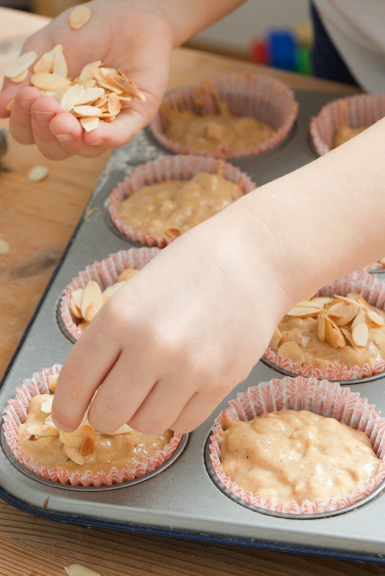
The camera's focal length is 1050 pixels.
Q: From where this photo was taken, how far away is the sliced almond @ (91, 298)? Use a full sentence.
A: Measured from the camera, the sliced almond @ (91, 298) is 0.468 metres away.
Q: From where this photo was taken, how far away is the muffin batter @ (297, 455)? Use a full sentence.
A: Measured from the camera, the muffin batter @ (297, 455) is 0.402 metres away.
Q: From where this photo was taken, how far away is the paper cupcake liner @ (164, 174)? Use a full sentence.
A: Measured from the camera, the paper cupcake liner @ (164, 174) is 0.560 metres away.
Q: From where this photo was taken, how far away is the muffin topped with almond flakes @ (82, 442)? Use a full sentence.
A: Measured from the camera, the muffin topped with almond flakes @ (82, 442) is 0.406 metres away.
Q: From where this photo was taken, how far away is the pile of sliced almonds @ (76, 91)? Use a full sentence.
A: Measured from the camera, the pile of sliced almonds @ (76, 91) is 0.476 metres away.
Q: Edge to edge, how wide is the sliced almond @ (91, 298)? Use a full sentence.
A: For the sliced almond @ (91, 298), the width is 0.009 metres.
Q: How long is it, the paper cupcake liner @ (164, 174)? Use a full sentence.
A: Measured end to end, the paper cupcake liner @ (164, 174) is approximately 0.067 metres.
